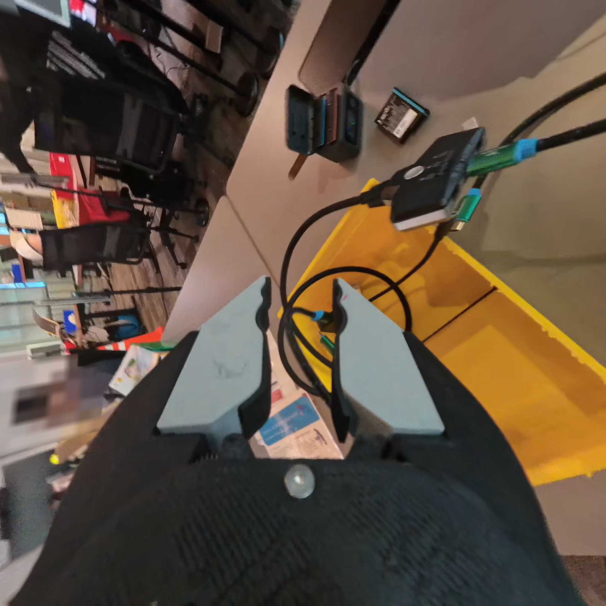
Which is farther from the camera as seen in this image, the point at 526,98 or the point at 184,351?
the point at 526,98

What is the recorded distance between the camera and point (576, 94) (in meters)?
0.217

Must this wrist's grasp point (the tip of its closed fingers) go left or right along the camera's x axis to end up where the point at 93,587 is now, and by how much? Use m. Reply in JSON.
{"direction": "left", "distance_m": 0.031}

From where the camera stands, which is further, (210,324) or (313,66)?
(313,66)

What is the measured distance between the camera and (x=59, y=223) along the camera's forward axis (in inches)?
91.21

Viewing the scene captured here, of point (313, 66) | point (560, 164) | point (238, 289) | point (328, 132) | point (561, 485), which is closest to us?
point (560, 164)

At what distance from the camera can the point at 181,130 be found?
181.6 centimetres

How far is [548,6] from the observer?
0.731ft

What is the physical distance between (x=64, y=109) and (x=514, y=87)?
1934mm

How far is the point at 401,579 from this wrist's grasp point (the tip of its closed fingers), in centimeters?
12.8

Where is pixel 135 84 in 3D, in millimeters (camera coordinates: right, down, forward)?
(-940, -1224, 1424)

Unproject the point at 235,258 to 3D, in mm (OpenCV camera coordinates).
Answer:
(-158, -106, 598)

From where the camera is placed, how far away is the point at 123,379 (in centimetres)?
95.6

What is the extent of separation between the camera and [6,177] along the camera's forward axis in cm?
143.3

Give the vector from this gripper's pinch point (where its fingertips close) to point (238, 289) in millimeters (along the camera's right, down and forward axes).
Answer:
(-153, -18, 453)

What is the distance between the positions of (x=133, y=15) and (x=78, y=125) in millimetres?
2193

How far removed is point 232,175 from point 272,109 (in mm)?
165

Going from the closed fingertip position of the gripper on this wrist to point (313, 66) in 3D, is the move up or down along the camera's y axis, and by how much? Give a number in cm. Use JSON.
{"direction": "up", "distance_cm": 35.3}

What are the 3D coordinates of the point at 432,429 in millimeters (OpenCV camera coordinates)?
(32, 31, 63)

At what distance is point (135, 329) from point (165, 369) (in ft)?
14.784

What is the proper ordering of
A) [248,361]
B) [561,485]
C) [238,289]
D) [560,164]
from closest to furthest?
[248,361], [560,164], [561,485], [238,289]

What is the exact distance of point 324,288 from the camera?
0.362 m

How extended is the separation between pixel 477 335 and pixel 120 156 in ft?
7.092

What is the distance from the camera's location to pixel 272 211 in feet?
1.635

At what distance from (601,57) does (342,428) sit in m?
0.355

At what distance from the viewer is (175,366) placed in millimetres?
79

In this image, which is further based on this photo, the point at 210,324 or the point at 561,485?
the point at 561,485
